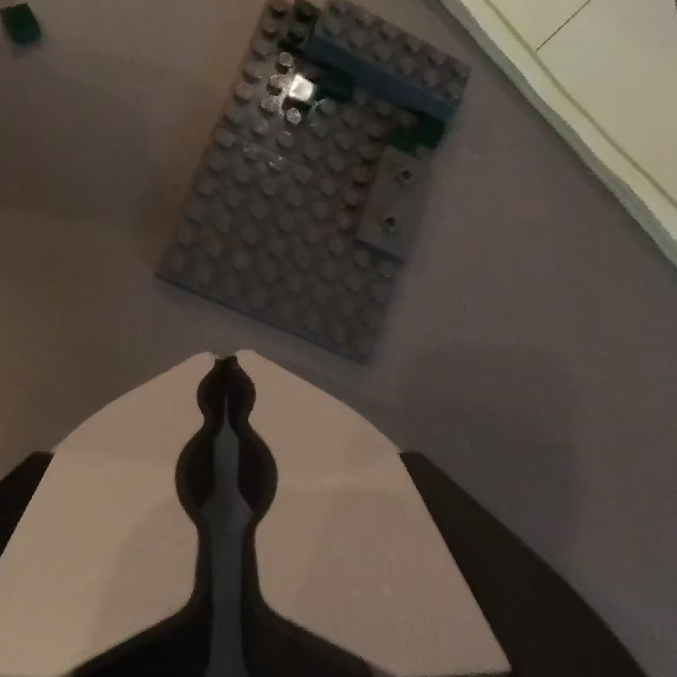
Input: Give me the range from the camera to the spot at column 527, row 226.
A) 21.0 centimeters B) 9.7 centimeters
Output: A
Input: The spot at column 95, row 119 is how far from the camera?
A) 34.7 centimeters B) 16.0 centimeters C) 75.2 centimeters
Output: B
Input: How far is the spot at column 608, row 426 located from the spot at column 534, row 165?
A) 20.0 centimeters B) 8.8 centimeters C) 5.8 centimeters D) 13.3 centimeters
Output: B
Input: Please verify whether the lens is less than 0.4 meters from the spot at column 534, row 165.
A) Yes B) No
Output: A
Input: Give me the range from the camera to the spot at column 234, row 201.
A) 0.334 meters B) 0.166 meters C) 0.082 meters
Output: B
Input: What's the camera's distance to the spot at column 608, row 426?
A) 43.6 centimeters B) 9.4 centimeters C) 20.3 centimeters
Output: C
